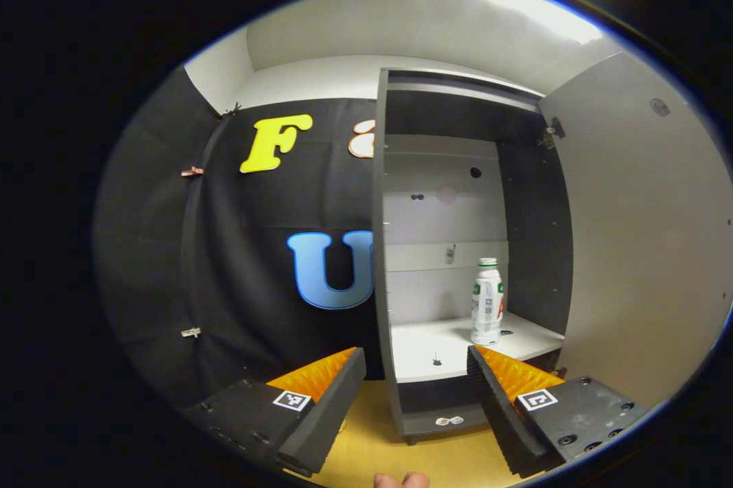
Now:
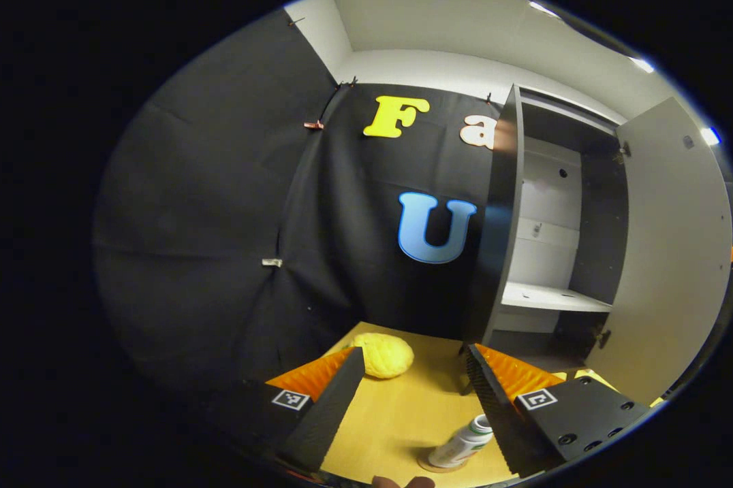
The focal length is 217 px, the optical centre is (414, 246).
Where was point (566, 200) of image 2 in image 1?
[484, 207]
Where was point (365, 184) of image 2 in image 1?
[249, 231]
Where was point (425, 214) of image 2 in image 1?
[320, 256]
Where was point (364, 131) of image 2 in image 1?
[241, 167]
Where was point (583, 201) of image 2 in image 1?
[511, 202]
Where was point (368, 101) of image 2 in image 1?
[245, 129]
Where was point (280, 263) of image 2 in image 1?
[198, 332]
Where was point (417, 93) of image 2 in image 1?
[300, 108]
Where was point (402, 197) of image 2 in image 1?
[291, 241]
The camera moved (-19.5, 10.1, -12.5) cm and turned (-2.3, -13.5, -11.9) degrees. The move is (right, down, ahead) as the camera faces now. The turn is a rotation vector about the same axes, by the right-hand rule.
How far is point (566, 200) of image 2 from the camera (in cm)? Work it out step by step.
Match in image 1: (484, 207)
Lens distortion: too large to triangulate
Depth ≈ 66.6 cm
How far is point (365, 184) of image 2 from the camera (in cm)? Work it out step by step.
Match in image 1: (249, 231)
Lens distortion: too large to triangulate
Depth ≈ 83.7 cm
